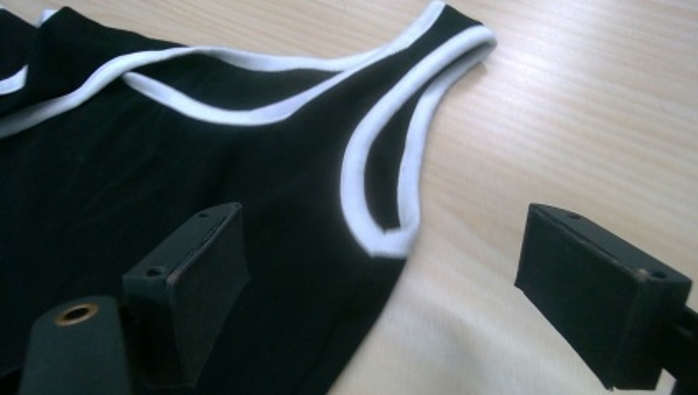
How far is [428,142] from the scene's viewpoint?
191mm

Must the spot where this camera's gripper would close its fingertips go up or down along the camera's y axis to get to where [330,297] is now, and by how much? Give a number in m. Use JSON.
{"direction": "down", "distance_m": 0.035}

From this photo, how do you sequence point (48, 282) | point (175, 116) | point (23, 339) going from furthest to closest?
point (175, 116) → point (48, 282) → point (23, 339)

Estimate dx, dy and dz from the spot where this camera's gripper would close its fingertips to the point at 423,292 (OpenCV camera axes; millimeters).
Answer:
(23, 33, 37)

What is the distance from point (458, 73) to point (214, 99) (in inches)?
5.78

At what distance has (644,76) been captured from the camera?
210mm

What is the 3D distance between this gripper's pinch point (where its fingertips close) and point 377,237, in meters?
0.048

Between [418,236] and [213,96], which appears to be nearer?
[418,236]

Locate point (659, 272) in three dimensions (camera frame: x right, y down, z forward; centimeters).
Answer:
(5.7, 1.4, 6.5)

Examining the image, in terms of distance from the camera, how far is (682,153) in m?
0.179

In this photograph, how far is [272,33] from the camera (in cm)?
25.0

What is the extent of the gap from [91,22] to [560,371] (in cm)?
34.4

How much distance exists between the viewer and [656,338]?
6.6 centimetres

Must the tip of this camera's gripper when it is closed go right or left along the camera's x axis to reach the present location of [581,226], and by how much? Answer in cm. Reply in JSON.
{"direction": "right", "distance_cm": 4.4}

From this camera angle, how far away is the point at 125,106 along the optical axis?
0.213m

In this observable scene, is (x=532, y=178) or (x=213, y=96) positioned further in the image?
(x=213, y=96)

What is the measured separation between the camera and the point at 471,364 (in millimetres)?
134

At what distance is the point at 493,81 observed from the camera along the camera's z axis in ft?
0.700

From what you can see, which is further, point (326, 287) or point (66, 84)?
point (66, 84)

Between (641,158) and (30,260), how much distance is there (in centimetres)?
29.7

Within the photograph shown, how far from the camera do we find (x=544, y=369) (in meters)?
0.131

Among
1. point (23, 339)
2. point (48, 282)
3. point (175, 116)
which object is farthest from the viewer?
point (175, 116)

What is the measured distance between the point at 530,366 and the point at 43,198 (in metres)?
0.236

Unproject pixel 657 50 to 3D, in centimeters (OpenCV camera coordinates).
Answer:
(19.3, -9.2, 22.2)

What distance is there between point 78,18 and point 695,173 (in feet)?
1.252

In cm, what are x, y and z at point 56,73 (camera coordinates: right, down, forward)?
(-18.1, -7.7, 22.1)

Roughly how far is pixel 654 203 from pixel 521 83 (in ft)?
0.307
